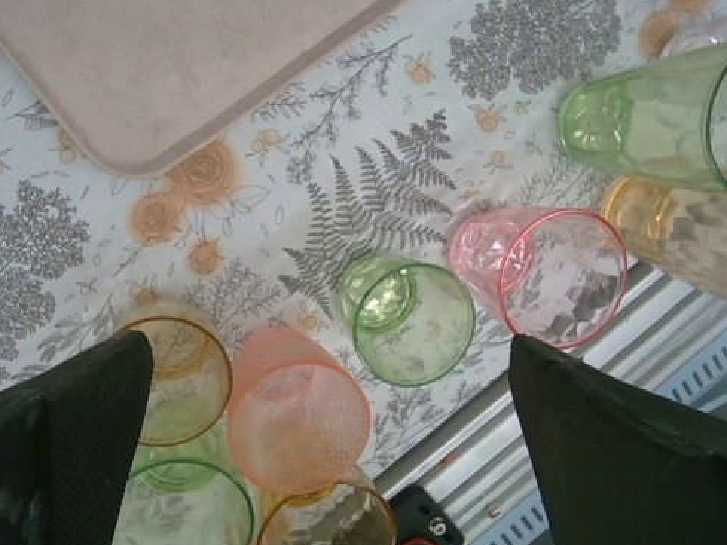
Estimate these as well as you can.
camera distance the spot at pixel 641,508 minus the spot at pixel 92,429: -0.023 metres
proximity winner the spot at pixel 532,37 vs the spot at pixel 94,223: The spot at pixel 94,223
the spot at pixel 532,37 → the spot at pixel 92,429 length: 0.384 metres
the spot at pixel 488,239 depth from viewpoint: 0.358 metres
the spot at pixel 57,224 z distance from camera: 0.339 metres
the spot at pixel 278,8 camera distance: 0.346 metres
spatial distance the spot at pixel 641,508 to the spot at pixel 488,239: 0.278 metres
